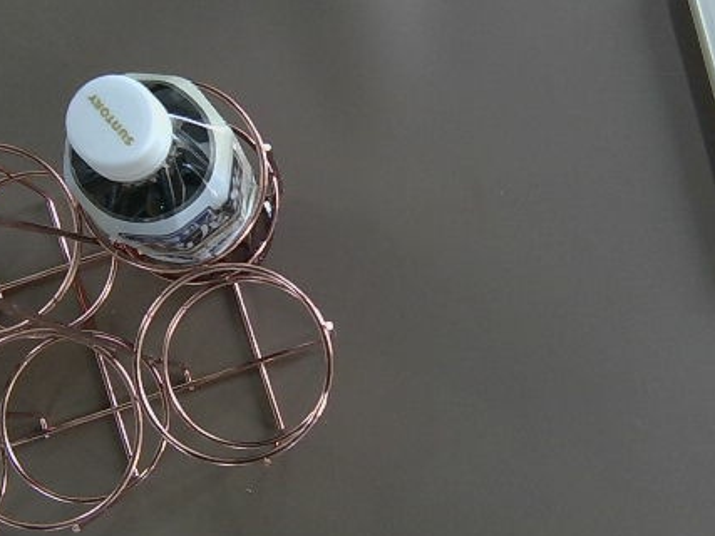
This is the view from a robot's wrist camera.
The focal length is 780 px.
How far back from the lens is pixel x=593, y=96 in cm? 46.7 centimeters.
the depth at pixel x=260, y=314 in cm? 44.5 centimeters.
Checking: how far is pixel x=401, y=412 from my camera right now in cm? 44.2 centimeters.
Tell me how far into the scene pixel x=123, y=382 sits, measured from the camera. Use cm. 43.7 centimeters.
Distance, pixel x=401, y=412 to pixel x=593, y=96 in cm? 21.5 centimeters.
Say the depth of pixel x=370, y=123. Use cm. 46.0 centimeters.
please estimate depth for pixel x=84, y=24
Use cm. 46.2 centimeters.
